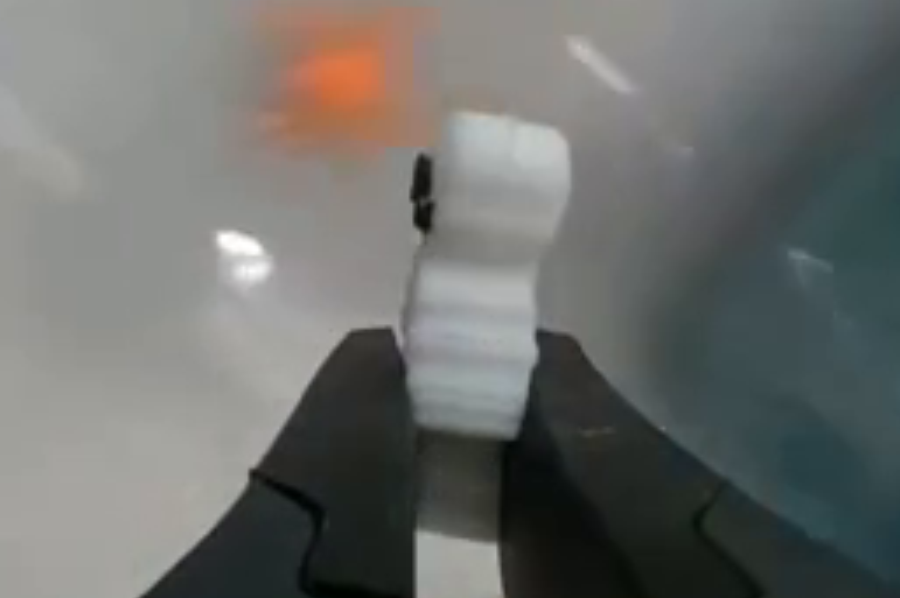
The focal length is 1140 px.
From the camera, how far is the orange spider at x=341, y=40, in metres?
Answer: 0.200
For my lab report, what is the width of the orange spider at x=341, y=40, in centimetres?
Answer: 2.3
